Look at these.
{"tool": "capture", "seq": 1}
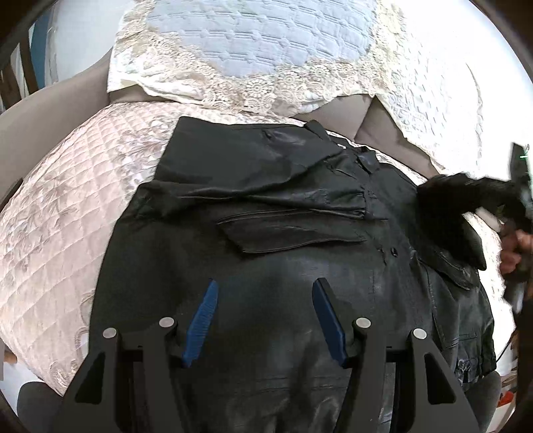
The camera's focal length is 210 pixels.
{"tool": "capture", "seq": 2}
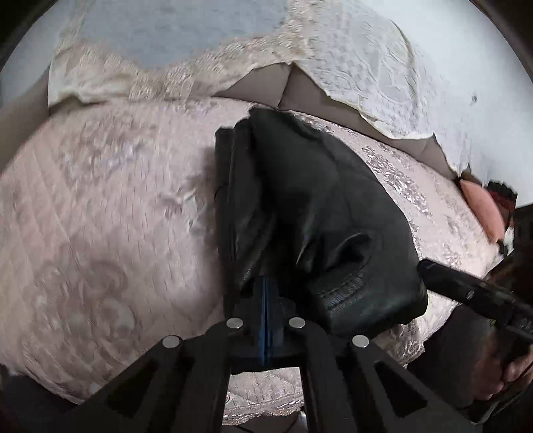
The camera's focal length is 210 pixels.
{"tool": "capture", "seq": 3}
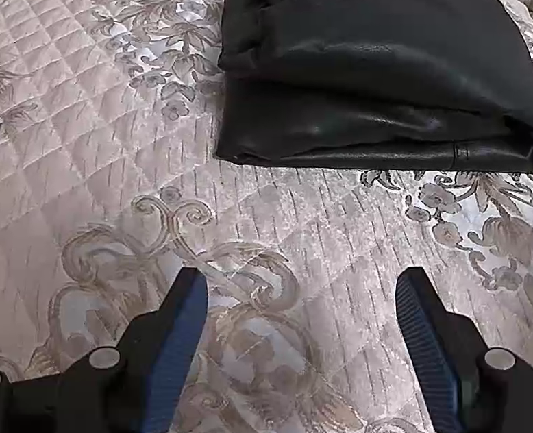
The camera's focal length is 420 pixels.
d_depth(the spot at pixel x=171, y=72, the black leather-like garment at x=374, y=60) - 3.5 in
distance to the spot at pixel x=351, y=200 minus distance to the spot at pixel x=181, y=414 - 2.4 in
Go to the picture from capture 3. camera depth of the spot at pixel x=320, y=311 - 7.2 in
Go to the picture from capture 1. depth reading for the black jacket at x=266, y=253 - 6.5 in
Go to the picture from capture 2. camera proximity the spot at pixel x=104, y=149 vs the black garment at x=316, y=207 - the black garment at x=316, y=207
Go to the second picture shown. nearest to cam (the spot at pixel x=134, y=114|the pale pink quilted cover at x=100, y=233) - the pale pink quilted cover at x=100, y=233
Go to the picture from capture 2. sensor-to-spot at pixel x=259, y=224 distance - 5.5 in
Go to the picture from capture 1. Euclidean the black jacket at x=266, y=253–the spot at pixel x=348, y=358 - 4.4 in
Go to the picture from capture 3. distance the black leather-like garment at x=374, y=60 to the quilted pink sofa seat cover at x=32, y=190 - 7.5 in
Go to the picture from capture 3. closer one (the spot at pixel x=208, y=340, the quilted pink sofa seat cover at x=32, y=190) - the spot at pixel x=208, y=340
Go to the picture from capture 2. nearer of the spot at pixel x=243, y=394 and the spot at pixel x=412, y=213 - the spot at pixel x=243, y=394
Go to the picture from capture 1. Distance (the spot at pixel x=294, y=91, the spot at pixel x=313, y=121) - 3.3 in
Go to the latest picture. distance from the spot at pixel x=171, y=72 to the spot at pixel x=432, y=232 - 7.7 in
